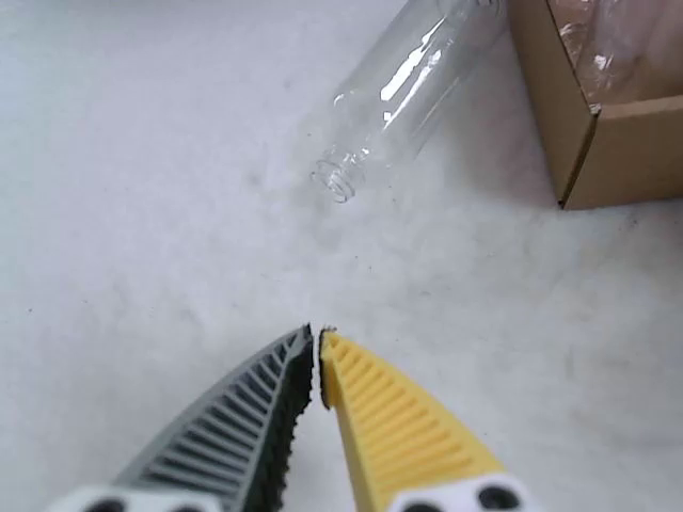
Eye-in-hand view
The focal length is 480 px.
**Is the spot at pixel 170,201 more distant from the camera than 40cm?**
nope

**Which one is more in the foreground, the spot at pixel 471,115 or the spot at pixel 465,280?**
the spot at pixel 465,280

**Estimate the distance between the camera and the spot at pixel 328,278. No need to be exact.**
20cm

